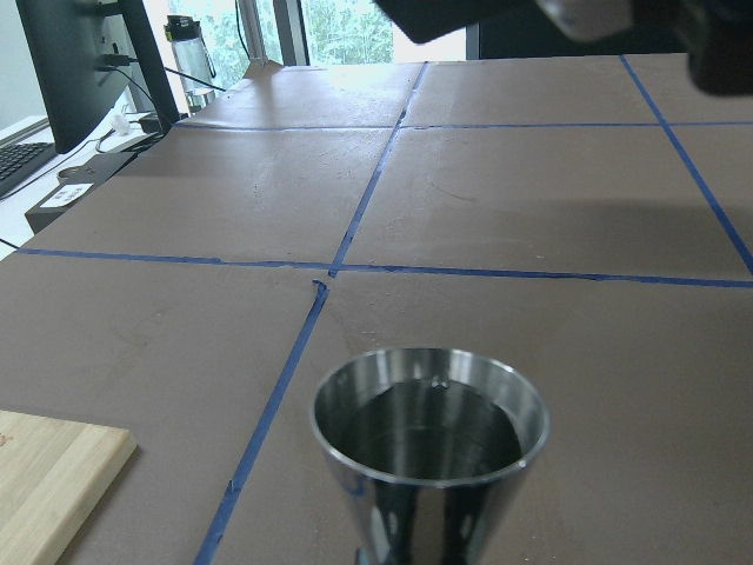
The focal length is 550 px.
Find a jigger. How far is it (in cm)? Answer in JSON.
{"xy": [430, 434], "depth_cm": 14.5}
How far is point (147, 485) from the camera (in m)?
0.370
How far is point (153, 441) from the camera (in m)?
0.401
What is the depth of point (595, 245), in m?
0.558
